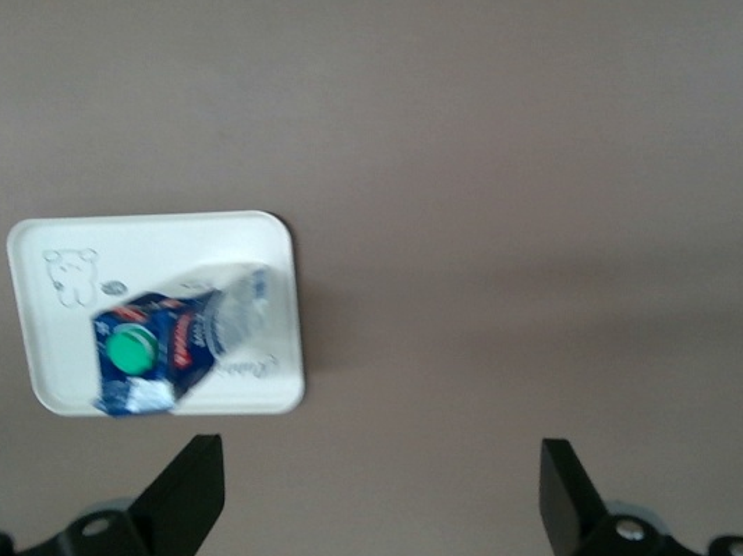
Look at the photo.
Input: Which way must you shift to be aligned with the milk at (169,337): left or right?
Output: left
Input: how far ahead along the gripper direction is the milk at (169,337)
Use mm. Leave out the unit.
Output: 232
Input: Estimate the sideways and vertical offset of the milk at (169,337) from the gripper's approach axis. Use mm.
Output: left: 174 / down: 28
